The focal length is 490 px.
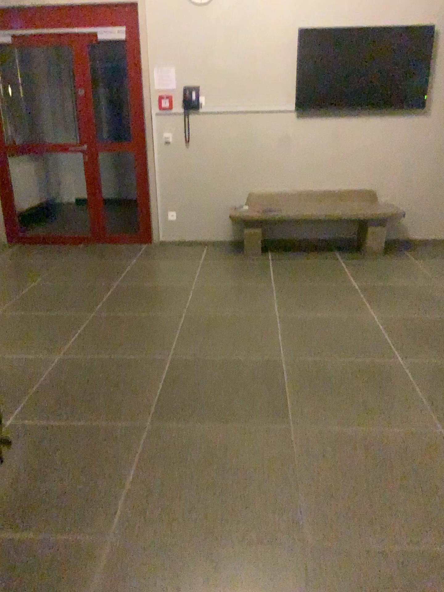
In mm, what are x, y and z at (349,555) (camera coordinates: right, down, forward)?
(427, 885, 1638)

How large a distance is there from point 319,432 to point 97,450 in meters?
1.00

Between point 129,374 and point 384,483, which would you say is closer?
point 384,483

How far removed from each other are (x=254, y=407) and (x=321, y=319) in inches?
46.9

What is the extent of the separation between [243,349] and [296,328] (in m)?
0.47

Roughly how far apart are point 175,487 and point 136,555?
0.33 m

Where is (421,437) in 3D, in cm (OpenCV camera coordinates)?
(90, 67, 222)

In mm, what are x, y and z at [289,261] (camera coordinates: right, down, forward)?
(650, -269, 4699)

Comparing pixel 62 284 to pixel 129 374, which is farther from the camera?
pixel 62 284

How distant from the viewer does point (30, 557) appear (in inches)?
65.6

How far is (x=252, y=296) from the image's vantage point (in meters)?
3.89

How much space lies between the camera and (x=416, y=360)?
9.43 feet

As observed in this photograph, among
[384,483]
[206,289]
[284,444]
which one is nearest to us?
[384,483]

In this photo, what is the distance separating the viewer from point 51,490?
1945 millimetres

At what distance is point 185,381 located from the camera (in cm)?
272

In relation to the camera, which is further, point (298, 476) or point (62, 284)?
point (62, 284)

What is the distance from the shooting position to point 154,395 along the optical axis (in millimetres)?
2588

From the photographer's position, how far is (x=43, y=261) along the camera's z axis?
4820 mm

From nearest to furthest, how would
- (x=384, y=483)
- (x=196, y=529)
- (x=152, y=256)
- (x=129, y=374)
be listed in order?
1. (x=196, y=529)
2. (x=384, y=483)
3. (x=129, y=374)
4. (x=152, y=256)

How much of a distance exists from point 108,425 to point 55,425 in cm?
25

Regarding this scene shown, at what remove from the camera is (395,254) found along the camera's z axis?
4.86 metres

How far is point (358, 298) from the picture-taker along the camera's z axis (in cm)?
380

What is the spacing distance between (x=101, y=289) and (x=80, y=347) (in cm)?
105
